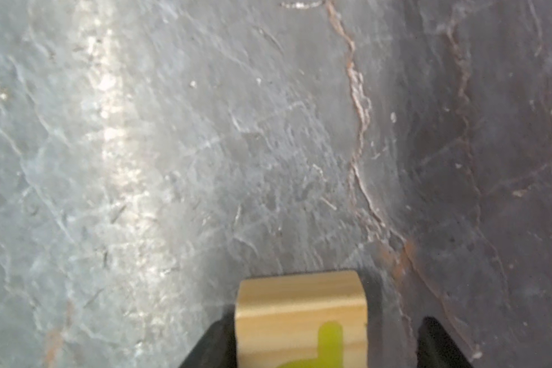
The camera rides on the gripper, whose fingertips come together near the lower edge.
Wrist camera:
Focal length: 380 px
Looking at the image, how far left or right of the fingertips is the block at (299, 317)?
Estimate: 7 mm left.

For the block at (299, 317), give the up-or-down offset from the gripper's boresight in the wrist image.
13 mm up relative to the gripper axis.

